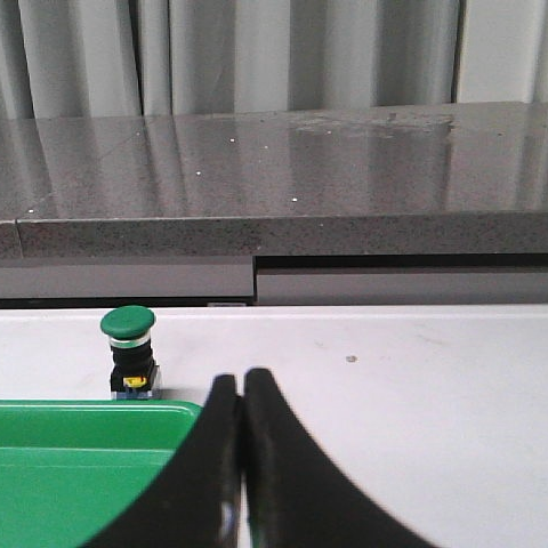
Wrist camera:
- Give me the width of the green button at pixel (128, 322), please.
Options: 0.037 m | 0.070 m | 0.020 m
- 0.037 m
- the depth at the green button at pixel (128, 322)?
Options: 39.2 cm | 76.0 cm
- 39.2 cm
